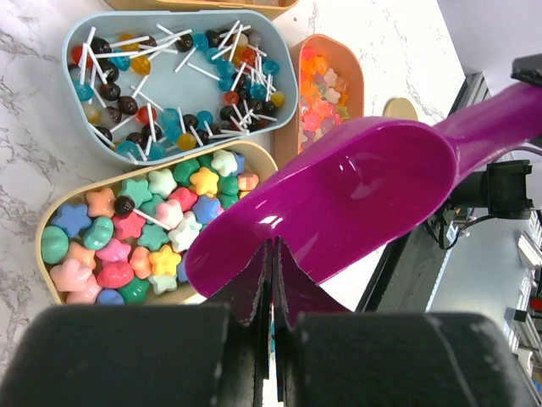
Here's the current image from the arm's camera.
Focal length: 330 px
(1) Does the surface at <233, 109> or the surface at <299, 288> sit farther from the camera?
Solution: the surface at <233, 109>
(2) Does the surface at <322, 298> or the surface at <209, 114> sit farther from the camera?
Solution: the surface at <209, 114>
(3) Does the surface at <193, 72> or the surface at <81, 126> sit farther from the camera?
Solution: the surface at <193, 72>
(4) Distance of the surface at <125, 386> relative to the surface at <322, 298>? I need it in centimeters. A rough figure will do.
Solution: approx. 6 cm
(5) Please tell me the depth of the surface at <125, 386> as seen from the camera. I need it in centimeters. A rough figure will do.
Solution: approx. 3 cm
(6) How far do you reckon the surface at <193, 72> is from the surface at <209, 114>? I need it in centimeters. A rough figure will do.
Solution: approx. 4 cm
